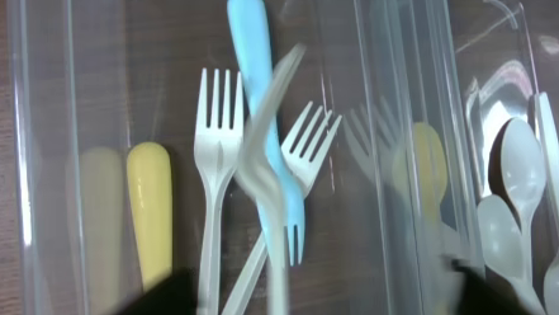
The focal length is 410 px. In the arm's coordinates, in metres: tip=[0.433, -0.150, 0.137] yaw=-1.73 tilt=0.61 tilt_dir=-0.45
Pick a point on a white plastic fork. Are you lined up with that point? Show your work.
White plastic fork: at (217, 144)
Where the gripper would land, going straight down: (276, 229)
Gap right in the image: about -0.035 m
Gap up in the image: about 0.049 m
Image right, in the arm's axes = (cos(yaw), sin(yaw)) = (cos(-1.73), sin(-1.73)) = (-0.159, -0.987)
Image up, in the arm's axes = (-sin(yaw), cos(yaw)) = (0.987, -0.159)
Move = gap right * image right + gap up * image up = -0.035 * (-0.159, -0.987) + 0.049 * (0.987, -0.159) = (0.054, 0.027) m
New position = tip + move = (0.433, -0.150) + (0.054, 0.027) = (0.487, -0.123) m
Length of the move = sqrt(0.054^2 + 0.027^2) = 0.060 m
Lined up (within 0.02 m)? 0.060 >= 0.02, so no
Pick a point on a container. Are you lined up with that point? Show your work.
Container: at (546, 6)
Where the gripper would land, going straight down: (276, 229)
Gap right in the image: about 0.189 m
Gap up in the image: about 0.156 m
Image right, in the arm's axes = (cos(yaw), sin(yaw)) = (cos(-1.73), sin(-1.73)) = (-0.159, -0.987)
Image up, in the arm's axes = (-sin(yaw), cos(yaw)) = (0.987, -0.159)
Move = gap right * image right + gap up * image up = 0.189 * (-0.159, -0.987) + 0.156 * (0.987, -0.159) = (0.124, -0.211) m
New position = tip + move = (0.433, -0.150) + (0.124, -0.211) = (0.557, -0.361) m
Length of the move = sqrt(0.124^2 + (-0.211)^2) = 0.245 m
Lined up (within 0.02 m)? 0.245 >= 0.02, so no
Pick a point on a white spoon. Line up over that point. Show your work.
White spoon: at (501, 235)
Where the gripper would land, going straight down: (276, 229)
Gap right in the image: about 0.142 m
Gap up in the image: about -0.003 m
Image right, in the arm's axes = (cos(yaw), sin(yaw)) = (cos(-1.73), sin(-1.73)) = (-0.159, -0.987)
Image up, in the arm's axes = (-sin(yaw), cos(yaw)) = (0.987, -0.159)
Move = gap right * image right + gap up * image up = 0.142 * (-0.159, -0.987) + (-0.003) * (0.987, -0.159) = (-0.026, -0.140) m
New position = tip + move = (0.433, -0.150) + (-0.026, -0.140) = (0.407, -0.290) m
Length of the move = sqrt((-0.026)^2 + (-0.140)^2) = 0.142 m
Already lined up (within 0.02 m)? 0.142 >= 0.02, so no
